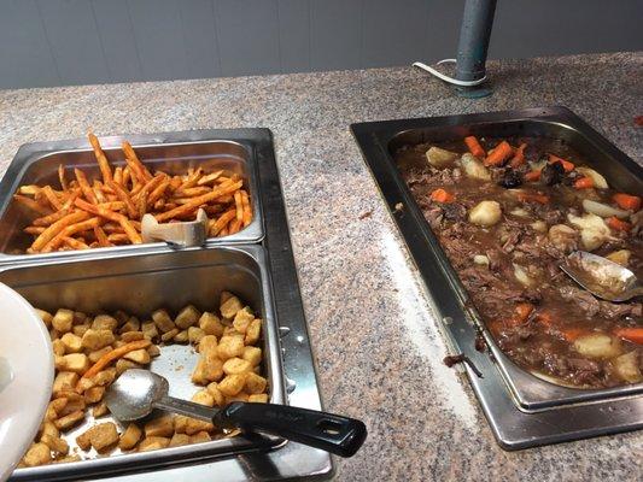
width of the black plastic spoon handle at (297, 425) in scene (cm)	3
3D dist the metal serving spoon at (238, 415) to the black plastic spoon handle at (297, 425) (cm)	8
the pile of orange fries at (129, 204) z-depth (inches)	47
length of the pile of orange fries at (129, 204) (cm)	33
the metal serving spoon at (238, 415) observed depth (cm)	81
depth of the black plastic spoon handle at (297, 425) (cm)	76
